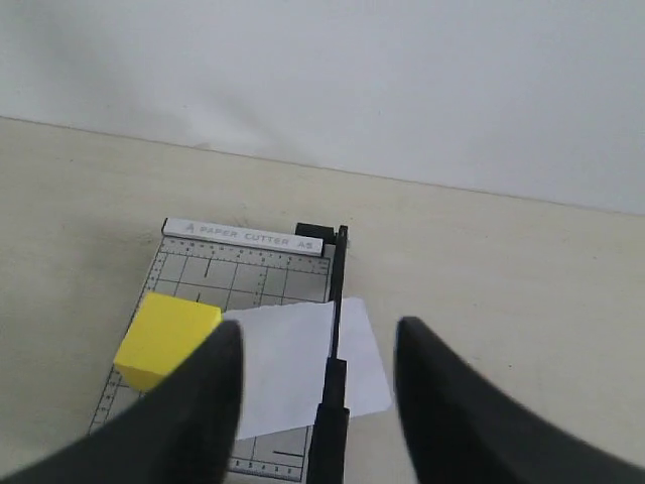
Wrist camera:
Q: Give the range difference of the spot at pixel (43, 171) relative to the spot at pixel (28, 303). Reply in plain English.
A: The extra depth of the spot at pixel (43, 171) over the spot at pixel (28, 303) is 10.2 centimetres.
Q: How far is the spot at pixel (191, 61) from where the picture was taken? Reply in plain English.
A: The range from the camera to the spot at pixel (191, 61) is 53.0 centimetres.
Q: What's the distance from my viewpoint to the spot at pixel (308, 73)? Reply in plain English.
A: In camera coordinates, the spot at pixel (308, 73) has a depth of 51.5 centimetres.
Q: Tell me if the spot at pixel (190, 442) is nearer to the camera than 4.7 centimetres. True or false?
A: False
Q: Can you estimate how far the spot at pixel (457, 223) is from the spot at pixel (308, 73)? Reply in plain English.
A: The actual distance between the spot at pixel (308, 73) and the spot at pixel (457, 223) is close to 24.2 centimetres.
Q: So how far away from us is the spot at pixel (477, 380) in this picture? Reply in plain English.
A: The depth of the spot at pixel (477, 380) is 8.8 centimetres.
